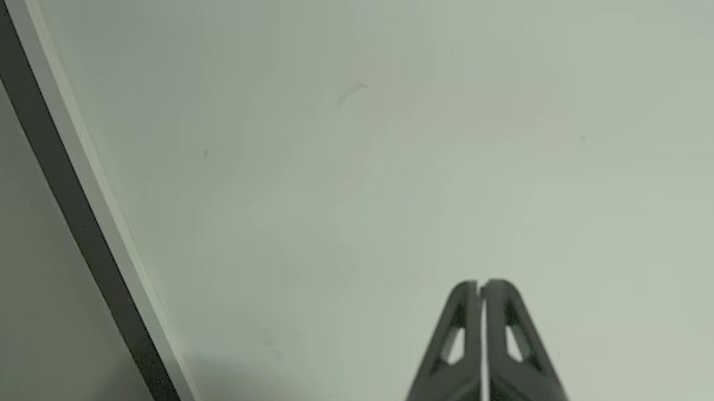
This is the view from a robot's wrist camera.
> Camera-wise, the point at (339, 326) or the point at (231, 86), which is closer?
The point at (231, 86).
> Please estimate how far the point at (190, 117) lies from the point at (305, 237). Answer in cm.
~18.1 centimetres.
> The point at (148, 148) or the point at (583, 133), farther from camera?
The point at (148, 148).
